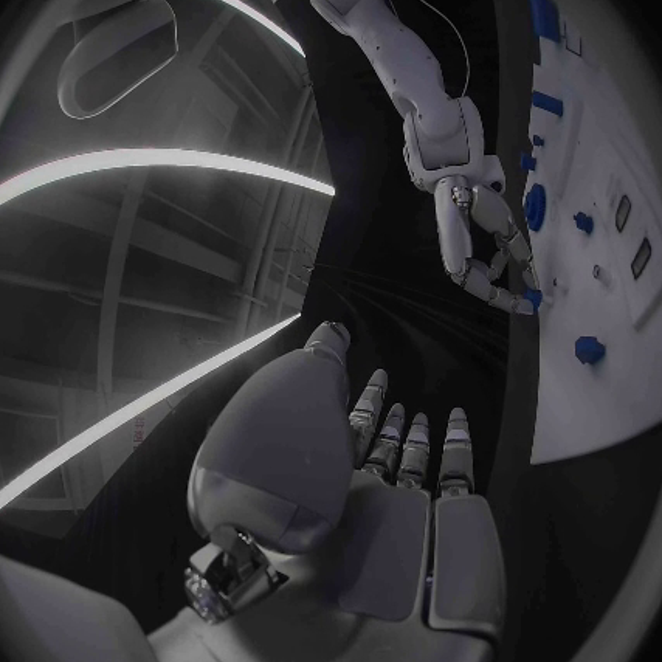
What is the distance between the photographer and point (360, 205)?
1.597 m

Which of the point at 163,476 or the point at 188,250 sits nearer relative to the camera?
the point at 163,476

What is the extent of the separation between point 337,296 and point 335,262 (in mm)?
311

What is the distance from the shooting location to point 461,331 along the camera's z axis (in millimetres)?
931

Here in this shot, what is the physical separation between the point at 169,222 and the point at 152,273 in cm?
46.4

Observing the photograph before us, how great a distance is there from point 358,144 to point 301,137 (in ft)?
5.946

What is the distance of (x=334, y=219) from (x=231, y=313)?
5.295ft

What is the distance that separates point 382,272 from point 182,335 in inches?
86.97

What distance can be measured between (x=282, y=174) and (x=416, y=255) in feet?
4.463

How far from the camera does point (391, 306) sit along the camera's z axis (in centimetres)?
118.2

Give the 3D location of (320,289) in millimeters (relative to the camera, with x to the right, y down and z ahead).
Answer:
(-77, -241, 1498)

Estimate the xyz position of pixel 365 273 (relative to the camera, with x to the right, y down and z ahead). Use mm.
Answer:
(232, -313, 1409)

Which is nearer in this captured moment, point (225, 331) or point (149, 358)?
point (149, 358)

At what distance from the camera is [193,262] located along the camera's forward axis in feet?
6.172

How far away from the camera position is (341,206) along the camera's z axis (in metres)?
1.726

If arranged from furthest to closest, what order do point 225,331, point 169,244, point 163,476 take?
point 225,331
point 169,244
point 163,476

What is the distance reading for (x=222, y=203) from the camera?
6.989 ft

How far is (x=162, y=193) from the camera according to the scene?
154.7 centimetres

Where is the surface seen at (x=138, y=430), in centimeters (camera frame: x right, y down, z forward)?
(-203.1, 82.0, 154.5)

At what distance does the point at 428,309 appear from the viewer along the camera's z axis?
107.5 centimetres

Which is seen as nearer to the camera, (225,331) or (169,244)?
(169,244)

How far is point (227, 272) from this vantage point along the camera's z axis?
2.243 meters

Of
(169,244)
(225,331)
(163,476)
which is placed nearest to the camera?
(163,476)
